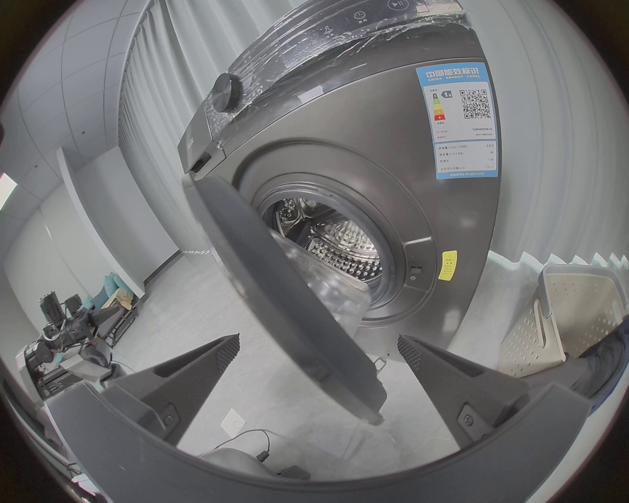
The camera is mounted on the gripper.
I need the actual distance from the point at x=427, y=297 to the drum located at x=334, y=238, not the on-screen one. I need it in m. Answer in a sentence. The drum located at x=334, y=238 lies at a distance from the point at x=427, y=297 of about 0.43m.
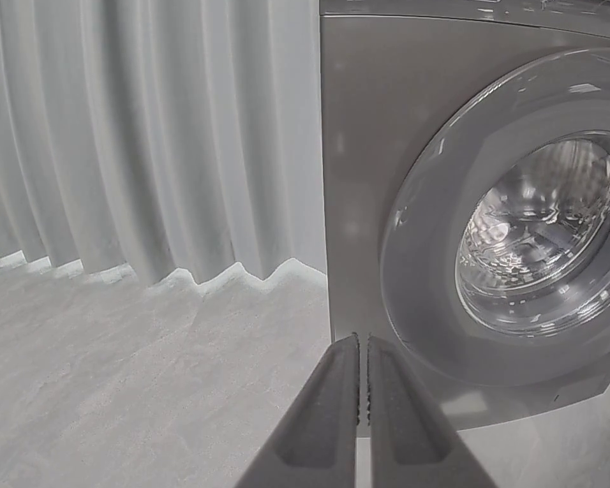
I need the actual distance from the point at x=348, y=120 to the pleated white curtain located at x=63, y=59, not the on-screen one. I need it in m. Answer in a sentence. The pleated white curtain located at x=63, y=59 lies at a distance from the point at x=348, y=120 of about 0.96m.
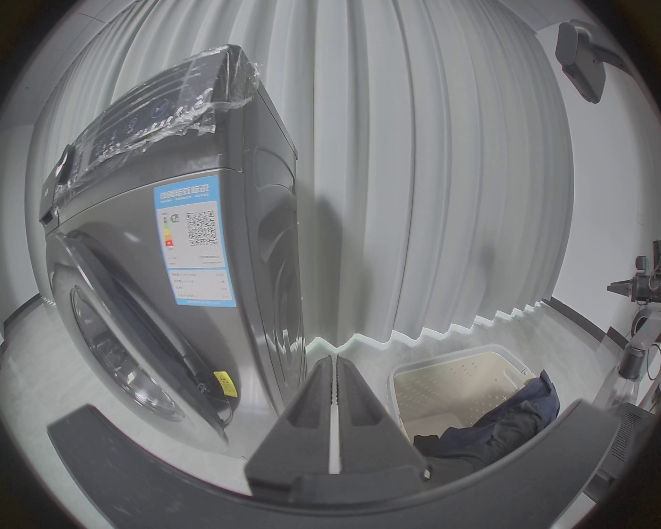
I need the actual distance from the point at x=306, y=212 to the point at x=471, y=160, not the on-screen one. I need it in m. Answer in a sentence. The point at x=471, y=160 lies at a distance from the point at x=306, y=212 of about 0.78m.
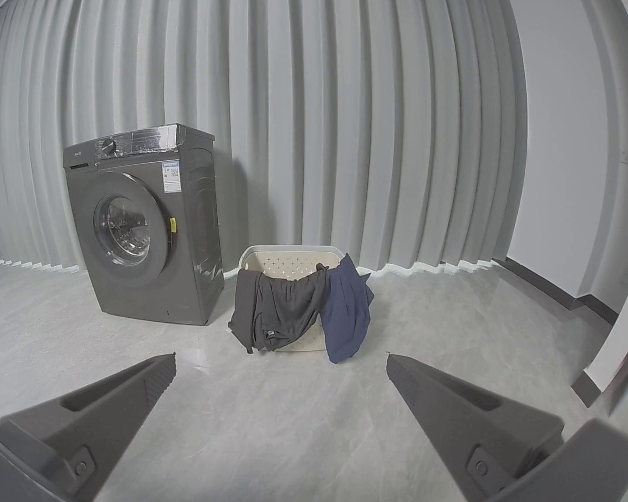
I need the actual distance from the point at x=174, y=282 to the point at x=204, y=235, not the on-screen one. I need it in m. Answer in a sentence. The point at x=204, y=235 lies at a distance from the point at x=174, y=282 of about 0.24m.
